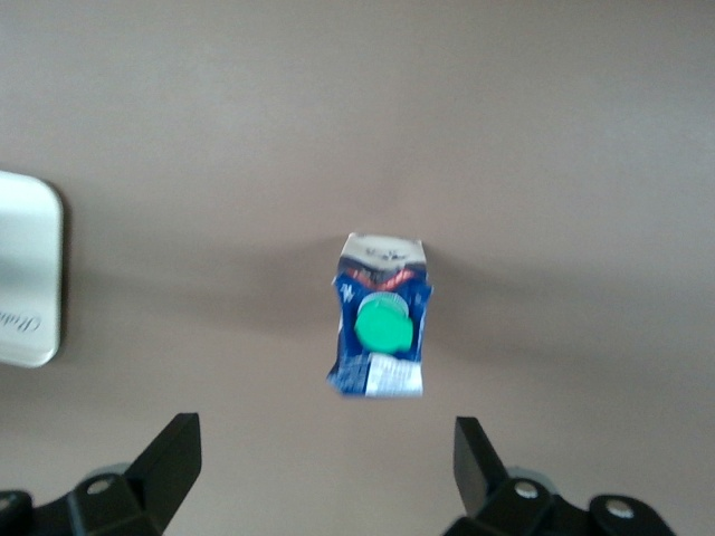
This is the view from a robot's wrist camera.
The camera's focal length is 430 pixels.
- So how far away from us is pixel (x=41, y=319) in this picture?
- About 49.5 centimeters.
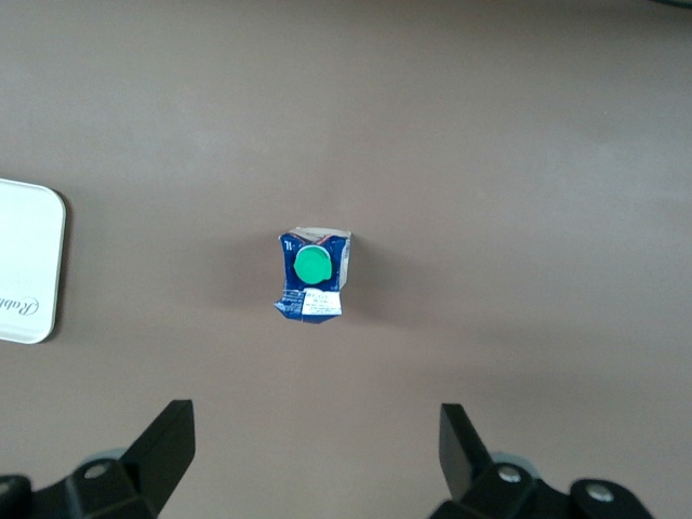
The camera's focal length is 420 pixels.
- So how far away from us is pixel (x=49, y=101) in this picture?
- About 55.1 centimeters.
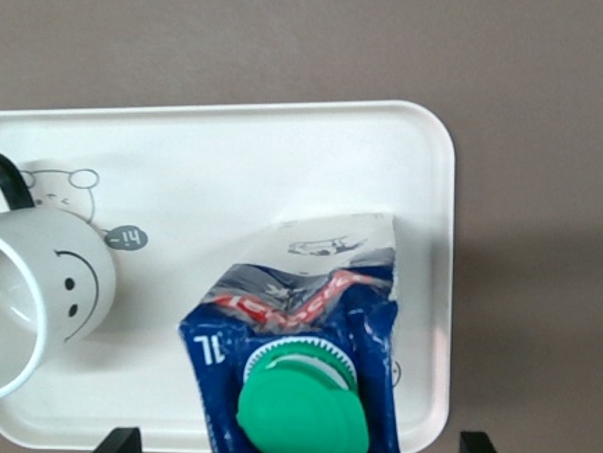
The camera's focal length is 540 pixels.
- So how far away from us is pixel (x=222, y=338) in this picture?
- About 14.5 centimeters.
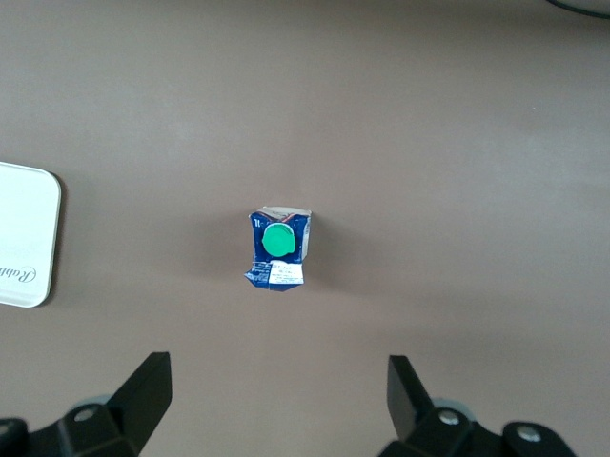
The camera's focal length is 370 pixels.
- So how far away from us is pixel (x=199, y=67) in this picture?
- About 54.9 centimeters.
